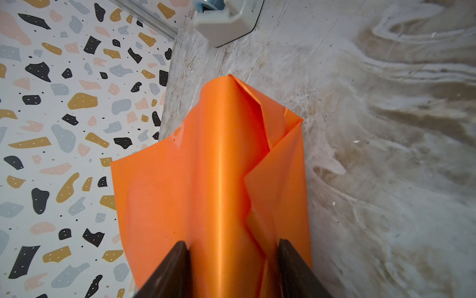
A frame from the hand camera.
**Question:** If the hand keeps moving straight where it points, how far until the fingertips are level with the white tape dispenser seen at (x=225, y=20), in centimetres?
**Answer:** Looks like 21.1 cm.

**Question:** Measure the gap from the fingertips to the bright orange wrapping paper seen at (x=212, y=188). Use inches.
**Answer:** Approximately 1.7 in.

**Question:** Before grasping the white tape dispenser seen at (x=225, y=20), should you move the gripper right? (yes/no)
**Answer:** no

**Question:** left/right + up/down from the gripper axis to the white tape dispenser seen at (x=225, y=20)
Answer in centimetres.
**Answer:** Shift 1.3 cm to the left and 13.8 cm up.

